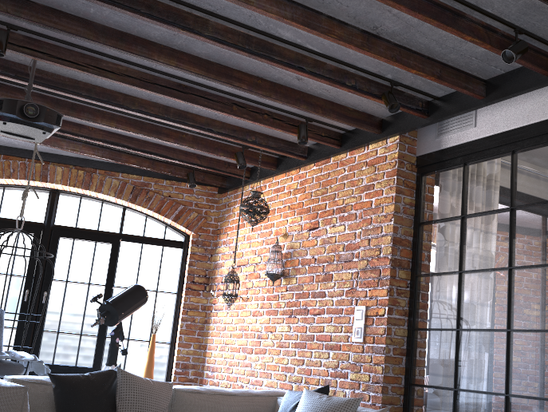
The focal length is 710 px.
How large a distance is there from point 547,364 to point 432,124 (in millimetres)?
1781

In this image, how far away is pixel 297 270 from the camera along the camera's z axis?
5988 millimetres

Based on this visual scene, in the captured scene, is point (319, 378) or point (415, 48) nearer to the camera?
point (415, 48)

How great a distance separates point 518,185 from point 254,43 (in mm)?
1838

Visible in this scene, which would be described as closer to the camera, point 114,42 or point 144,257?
point 114,42

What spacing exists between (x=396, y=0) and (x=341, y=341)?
2752mm

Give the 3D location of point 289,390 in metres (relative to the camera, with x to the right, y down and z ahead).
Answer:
(0.11, 1.31, 5.02)

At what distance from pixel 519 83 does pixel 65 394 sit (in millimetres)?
3301

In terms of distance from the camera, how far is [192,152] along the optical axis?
6715 millimetres

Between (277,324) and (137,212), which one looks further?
(137,212)

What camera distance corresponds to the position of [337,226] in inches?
221

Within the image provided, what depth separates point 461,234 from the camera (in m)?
4.65

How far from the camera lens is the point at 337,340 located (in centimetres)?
529

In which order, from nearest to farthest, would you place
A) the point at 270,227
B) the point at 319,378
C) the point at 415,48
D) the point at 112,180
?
the point at 415,48
the point at 319,378
the point at 270,227
the point at 112,180

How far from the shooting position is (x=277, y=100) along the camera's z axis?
4.81 m

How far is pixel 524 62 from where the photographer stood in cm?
383

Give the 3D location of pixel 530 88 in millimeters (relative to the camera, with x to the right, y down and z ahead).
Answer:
(1499, -689, 4056)

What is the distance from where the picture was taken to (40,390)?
445 centimetres

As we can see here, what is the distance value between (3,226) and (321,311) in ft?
11.9

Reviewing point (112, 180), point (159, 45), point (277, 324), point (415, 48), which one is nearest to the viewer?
point (415, 48)

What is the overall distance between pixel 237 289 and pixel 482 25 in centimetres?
347

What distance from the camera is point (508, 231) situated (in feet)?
14.2

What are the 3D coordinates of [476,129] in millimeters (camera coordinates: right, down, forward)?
(1363, -513, 4685)
